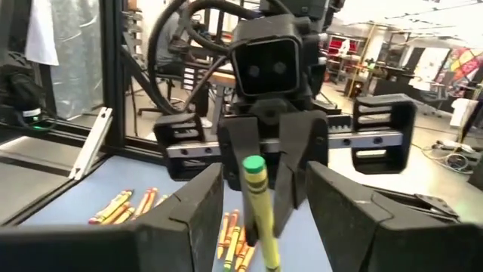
> Does the TCP fall short of the orange crayon at 234,218 after 10 cm along its heading?
yes
> Does the end effector have to travel left to line up with the orange crayon at 234,218?
yes
> In the wrist camera's image, what's the vertical gap between the orange crayon at 234,218 and the gripper's pointing direction? Use cm.
down: 22.1 cm
